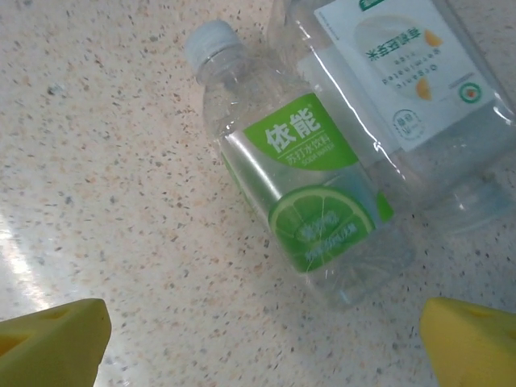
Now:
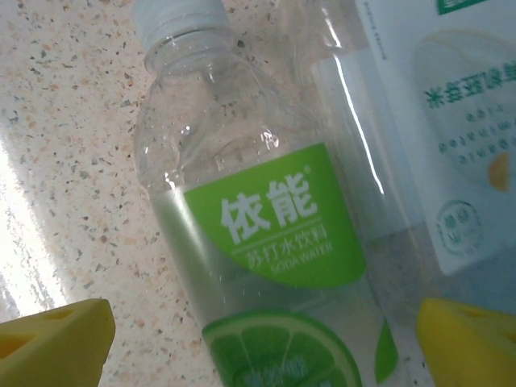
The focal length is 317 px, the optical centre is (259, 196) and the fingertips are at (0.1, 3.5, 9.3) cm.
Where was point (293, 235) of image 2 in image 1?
[310, 141]
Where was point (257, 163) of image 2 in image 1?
[280, 107]
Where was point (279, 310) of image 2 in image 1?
[312, 185]
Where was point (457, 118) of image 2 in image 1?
[389, 63]
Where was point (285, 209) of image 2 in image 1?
[302, 128]
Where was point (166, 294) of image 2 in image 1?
[230, 235]
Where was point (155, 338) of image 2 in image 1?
[228, 269]
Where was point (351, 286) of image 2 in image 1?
[351, 167]
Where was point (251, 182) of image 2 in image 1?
[279, 118]
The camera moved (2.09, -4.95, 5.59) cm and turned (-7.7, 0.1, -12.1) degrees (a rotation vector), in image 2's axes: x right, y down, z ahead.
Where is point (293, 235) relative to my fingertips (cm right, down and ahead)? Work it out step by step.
In image 1: (310, 141)
Lens distortion: small
Corrected for the turn = (310, 141) rotated by (7.7, -0.1, 12.1) degrees = (326, 109)
Parallax in y = 109 − 235 = -126 px
Pixels from centre = 109 − 196 = -87 px
Depth = (focal length × move down − pixels from centre × move ahead) ÷ parallax = (317 × (-4.95) − (-87) × 5.59) ÷ (-126) = (-1569.15 − (-486.33)) ÷ (-126) = -1082.82 ÷ (-126) = 8.6 cm
Right of the camera = (x − centre x) × depth ÷ focal length = (293 − 259) × 8.6 ÷ 317 = 0.9 cm
Down from the camera = (y − centre y) × depth ÷ focal length = (235 − 196) × 8.6 ÷ 317 = 1.1 cm
Offset = (right, down, depth) − fingertips = (0.9, 1.1, 8.6) − (0.1, 3.5, 9.3) = (0.8, -2.4, -0.7) cm
Is that point where the fingertips would close? no
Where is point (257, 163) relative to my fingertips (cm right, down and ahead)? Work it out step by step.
In image 1: (280, 107)
Lens distortion: small
Corrected for the turn = (280, 107) rotated by (7.7, -0.1, 12.1) degrees = (304, 66)
Parallax in y = 66 − 163 = -97 px
Pixels from centre = 66 − 196 = -130 px
Depth = (focal length × move down − pixels from centre × move ahead) ÷ parallax = (317 × (-4.95) − (-130) × 5.59) ÷ (-97) = (-1569.15 − (-726.7)) ÷ (-97) = -842.45 ÷ (-97) = 8.7 cm
Right of the camera = (x − centre x) × depth ÷ focal length = (257 − 259) × 8.7 ÷ 317 = -0.1 cm
Down from the camera = (y − centre y) × depth ÷ focal length = (163 − 196) × 8.7 ÷ 317 = -0.9 cm
Offset = (right, down, depth) − fingertips = (-0.1, -0.9, 8.7) − (0.1, 3.5, 9.3) = (-0.2, -4.4, -0.6) cm
Is that point where the fingertips would close? no
